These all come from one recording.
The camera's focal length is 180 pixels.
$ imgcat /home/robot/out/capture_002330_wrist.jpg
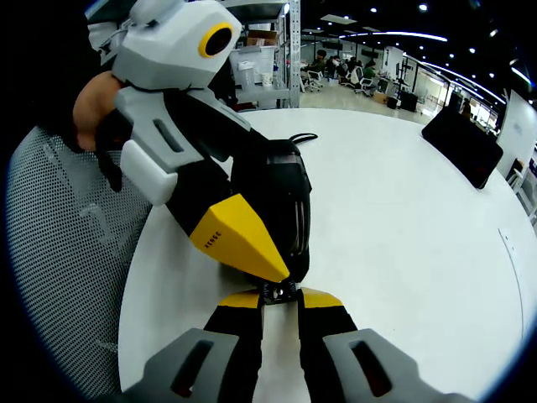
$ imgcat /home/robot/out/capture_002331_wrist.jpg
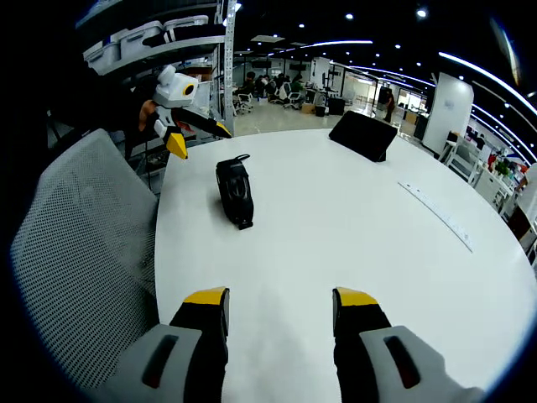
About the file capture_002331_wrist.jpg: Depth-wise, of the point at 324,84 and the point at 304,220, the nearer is the point at 304,220.
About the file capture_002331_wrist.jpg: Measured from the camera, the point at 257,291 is 199 mm away.
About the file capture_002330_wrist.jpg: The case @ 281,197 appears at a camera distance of 88 mm.
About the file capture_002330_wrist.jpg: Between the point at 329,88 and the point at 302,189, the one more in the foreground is the point at 302,189.
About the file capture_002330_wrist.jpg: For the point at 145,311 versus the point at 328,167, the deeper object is the point at 328,167.
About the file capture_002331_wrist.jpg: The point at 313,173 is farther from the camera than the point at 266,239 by 154 mm.
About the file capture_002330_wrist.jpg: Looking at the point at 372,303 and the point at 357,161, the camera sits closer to the point at 372,303.
